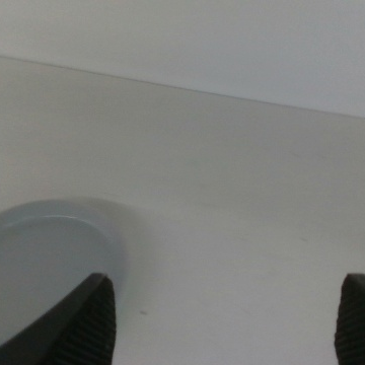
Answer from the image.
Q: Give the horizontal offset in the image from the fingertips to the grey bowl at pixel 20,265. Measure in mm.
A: 199 mm left
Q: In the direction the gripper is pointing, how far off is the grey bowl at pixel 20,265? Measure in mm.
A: roughly 325 mm
